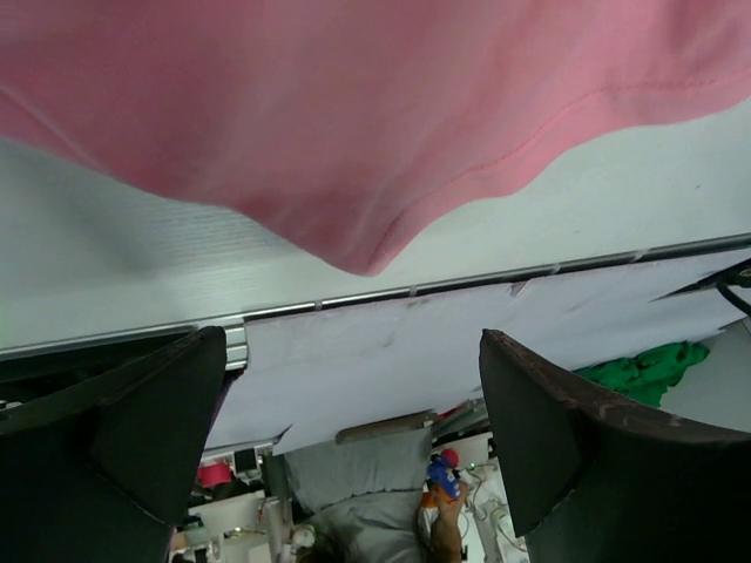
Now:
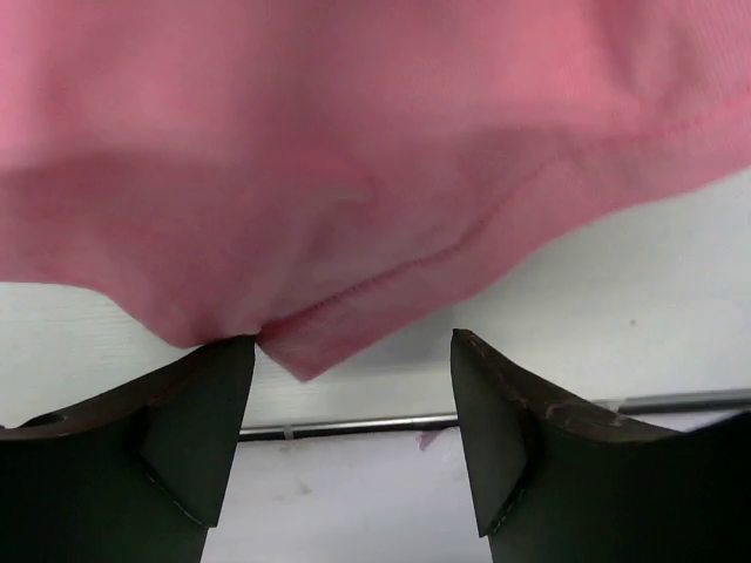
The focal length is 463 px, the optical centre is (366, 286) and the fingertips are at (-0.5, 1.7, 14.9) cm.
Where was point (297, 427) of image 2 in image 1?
[420, 286]
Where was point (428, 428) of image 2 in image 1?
[518, 280]
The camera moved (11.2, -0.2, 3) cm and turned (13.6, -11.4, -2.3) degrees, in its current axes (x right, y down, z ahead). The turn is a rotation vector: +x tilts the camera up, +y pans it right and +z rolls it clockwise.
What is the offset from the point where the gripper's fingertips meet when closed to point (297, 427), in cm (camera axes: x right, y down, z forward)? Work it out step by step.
In image 1: (420, 286)
Lens distortion: small
Corrected for the turn = (420, 286) rotated by (-13.6, 11.4, 2.3) degrees = (518, 405)
Disparity in x = 518 − 297 = 221 px
Pixels from centre = 518 − 366 = 152 px
Depth = (focal length × move right − pixels from centre × move ahead) / disparity = (463 × 11.2 − 152 × 3) / 221 = (5185.6 − 456) / 221 = 4729.6 / 221 = 21.4 cm
Right of the camera = (x − centre x) × depth / focal length = (297 − 366) × 21.4 / 463 = -3.2 cm
Down from the camera = (y − centre y) × depth / focal length = (427 − 286) × 21.4 / 463 = 6.5 cm
From the fingertips = (right, down, depth) − fingertips = (-3.2, 6.5, 21.4) − (-0.5, 1.7, 14.9) = (-2.7, 4.8, 6.5) cm
Between the fingers? no
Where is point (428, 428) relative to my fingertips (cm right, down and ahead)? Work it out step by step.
In image 1: (518, 280)
Lens distortion: small
Corrected for the turn = (518, 280) rotated by (-13.6, 11.4, 2.3) degrees = (633, 406)
Disparity in x = 633 − 428 = 205 px
Pixels from centre = 633 − 366 = 267 px
Depth = (focal length × move right − pixels from centre × move ahead) / disparity = (463 × 11.2 − 267 × 3) / 205 = (5185.6 − 801) / 205 = 4384.6 / 205 = 21.4 cm
Right of the camera = (x − centre x) × depth / focal length = (428 − 366) × 21.4 / 463 = 2.9 cm
Down from the camera = (y − centre y) × depth / focal length = (428 − 286) × 21.4 / 463 = 6.6 cm
From the fingertips = (right, down, depth) − fingertips = (2.9, 6.6, 21.4) − (-0.5, 1.7, 14.9) = (3.4, 4.9, 6.5) cm
Between the fingers? no
